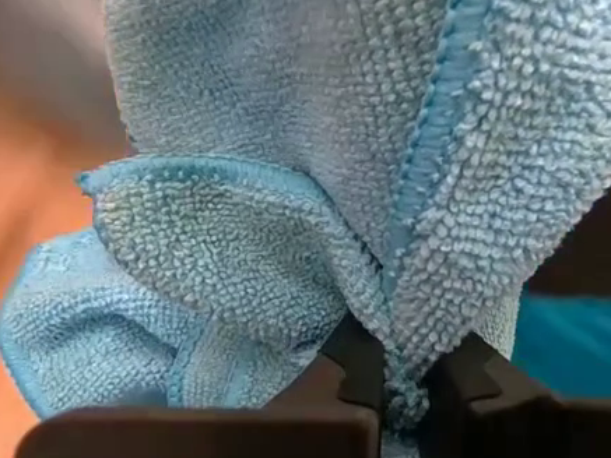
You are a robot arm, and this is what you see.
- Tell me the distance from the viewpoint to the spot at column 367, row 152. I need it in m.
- roughly 0.085 metres
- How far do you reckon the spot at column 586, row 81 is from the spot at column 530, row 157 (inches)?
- roughly 0.6 inches
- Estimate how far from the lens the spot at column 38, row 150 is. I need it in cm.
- roughly 31.4 centimetres
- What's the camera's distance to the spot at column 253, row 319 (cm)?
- roughly 10.0 centimetres
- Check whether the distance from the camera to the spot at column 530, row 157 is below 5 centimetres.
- no
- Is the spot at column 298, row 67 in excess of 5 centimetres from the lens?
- yes
